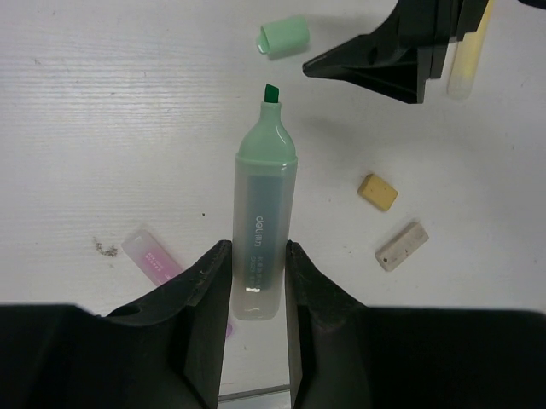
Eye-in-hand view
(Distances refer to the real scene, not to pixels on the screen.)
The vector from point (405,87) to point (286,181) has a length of 12 cm.
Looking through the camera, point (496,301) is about 36 cm away.
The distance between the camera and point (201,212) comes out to 29 cm.
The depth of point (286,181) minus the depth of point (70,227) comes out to -14 cm.
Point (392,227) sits 33 cm from the camera.
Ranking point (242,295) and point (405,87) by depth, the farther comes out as point (405,87).
